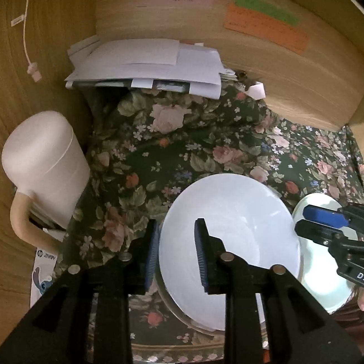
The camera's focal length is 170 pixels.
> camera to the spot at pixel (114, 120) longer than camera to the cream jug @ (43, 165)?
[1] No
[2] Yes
2
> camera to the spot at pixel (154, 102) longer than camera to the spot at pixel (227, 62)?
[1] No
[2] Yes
1
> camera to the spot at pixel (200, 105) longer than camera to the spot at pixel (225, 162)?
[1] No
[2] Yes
1
